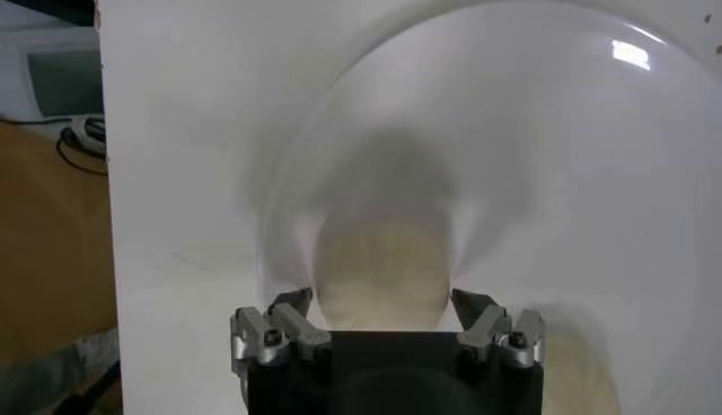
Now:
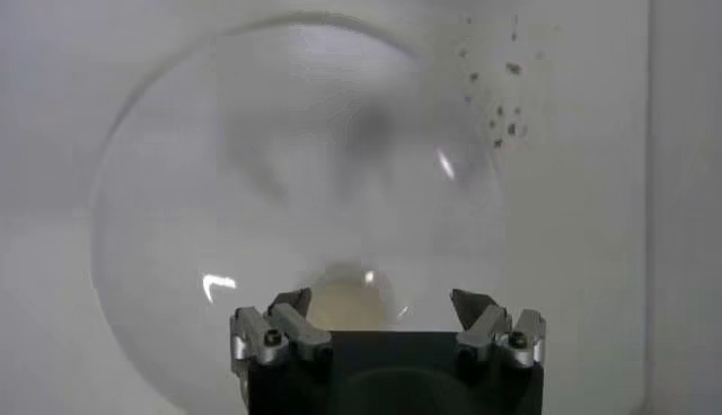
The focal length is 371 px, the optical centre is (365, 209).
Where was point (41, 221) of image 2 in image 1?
[207, 249]
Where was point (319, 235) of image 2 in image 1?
[515, 260]
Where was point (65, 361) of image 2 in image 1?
[237, 400]
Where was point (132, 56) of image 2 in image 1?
[292, 54]
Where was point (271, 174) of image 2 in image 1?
[456, 186]
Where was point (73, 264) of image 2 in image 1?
[240, 296]
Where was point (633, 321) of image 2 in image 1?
out of view
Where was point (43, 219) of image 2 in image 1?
[209, 247]
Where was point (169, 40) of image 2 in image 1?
[332, 30]
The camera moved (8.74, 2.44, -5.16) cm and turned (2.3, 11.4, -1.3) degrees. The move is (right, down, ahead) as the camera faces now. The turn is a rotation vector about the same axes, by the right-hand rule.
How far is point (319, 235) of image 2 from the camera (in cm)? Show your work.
In image 1: (515, 260)
Lens distortion: small
Without the rotation = (515, 260) rotated by (-2.3, -11.4, 1.3) degrees = (434, 274)
Parallax in x = 434 - 319 = 115 px
Pixels from centre = 434 - 365 = 69 px
Depth = (focal length · move right - pixels from centre · move ahead) / parallax = (371 · 8.74 - 69 · (-5.16)) / 115 = (3242.54 - (-356.04)) / 115 = 3598.58 / 115 = 31.3 cm
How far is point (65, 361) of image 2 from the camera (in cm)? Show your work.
In image 1: (237, 400)
Lens distortion: small
Without the rotation = (237, 400) rotated by (-2.3, -11.4, 1.3) degrees = (137, 435)
Parallax in y = 435 - 361 = 74 px
Pixels from centre = 435 - 209 = 226 px
Depth = (focal length · move down - pixels from centre · move ahead) / parallax = (371 · 2.44 - 226 · (-5.16)) / 74 = (905.24 - (-1166.16)) / 74 = 2071.4 / 74 = 28.0 cm
